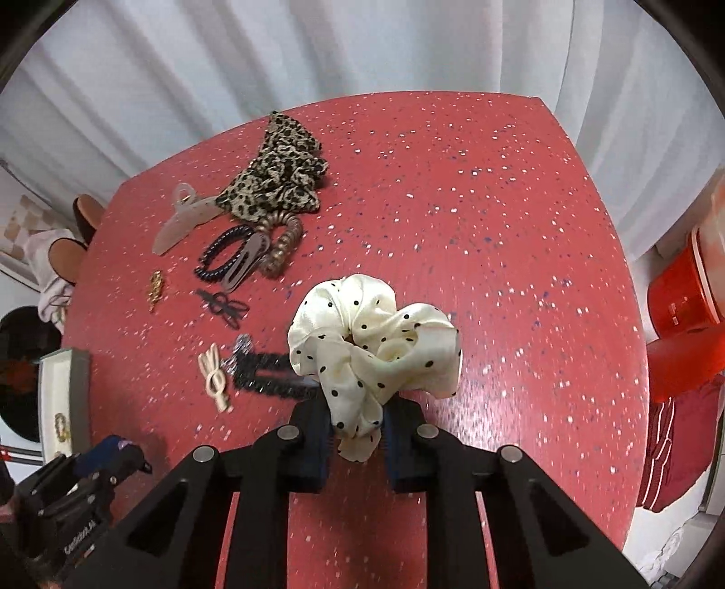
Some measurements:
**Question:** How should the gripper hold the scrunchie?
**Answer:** Gently, by its gathered fabric

**Question:** How far is the cream polka-dot scrunchie at column 372, row 335 to the spot at pixel column 519, row 290?
**Answer:** around 11.8 centimeters

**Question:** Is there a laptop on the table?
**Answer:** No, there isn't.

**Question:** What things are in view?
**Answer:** A red speckled table with scrunchies, hair ties and hair clips, a black gripper, a pale curtain and a red container.

**Question:** At what distance from the camera does the cream polka-dot scrunchie at column 372, row 335 appear?
**Answer:** around 11.6 centimeters

**Question:** Please report the distance between the lens and the spot at pixel column 519, row 290.
**Answer:** around 16.6 centimeters

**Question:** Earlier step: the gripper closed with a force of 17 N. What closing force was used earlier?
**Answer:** 17 N

